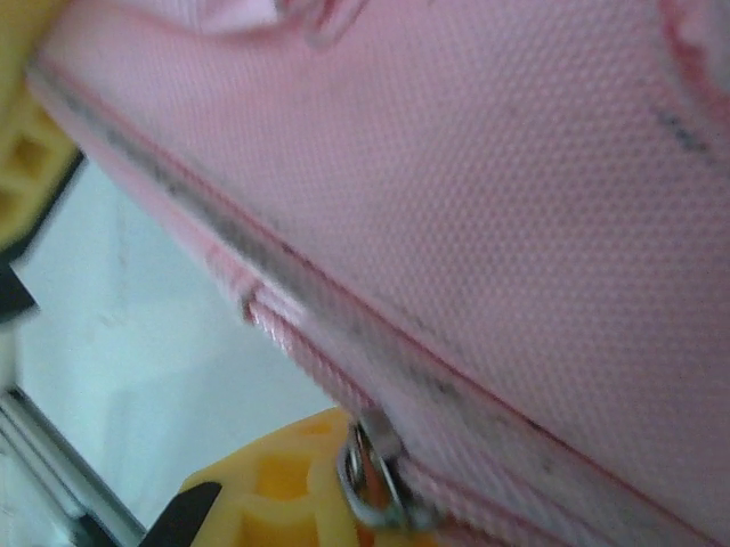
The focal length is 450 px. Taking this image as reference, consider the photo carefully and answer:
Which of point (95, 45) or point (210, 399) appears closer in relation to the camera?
point (95, 45)

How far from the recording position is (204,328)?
25.4 centimetres

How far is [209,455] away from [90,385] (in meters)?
0.157

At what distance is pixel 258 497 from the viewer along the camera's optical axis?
0.061 m

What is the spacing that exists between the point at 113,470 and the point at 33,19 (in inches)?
14.79

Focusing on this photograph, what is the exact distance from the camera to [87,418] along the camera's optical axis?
37.0 centimetres

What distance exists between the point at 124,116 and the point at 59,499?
0.503m

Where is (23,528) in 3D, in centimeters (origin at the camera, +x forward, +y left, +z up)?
(50.7, 38.7, -29.0)

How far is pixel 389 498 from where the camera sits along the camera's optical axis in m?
0.061

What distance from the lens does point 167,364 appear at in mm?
283

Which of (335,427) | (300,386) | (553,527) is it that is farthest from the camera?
(300,386)

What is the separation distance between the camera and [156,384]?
0.294 meters

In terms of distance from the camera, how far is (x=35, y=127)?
80 mm

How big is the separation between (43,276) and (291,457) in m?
0.416

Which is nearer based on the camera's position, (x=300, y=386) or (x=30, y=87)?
(x=30, y=87)

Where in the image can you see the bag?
(513, 171)

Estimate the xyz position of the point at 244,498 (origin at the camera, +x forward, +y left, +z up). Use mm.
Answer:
(60, 16, -30)

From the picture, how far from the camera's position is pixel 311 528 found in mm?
60
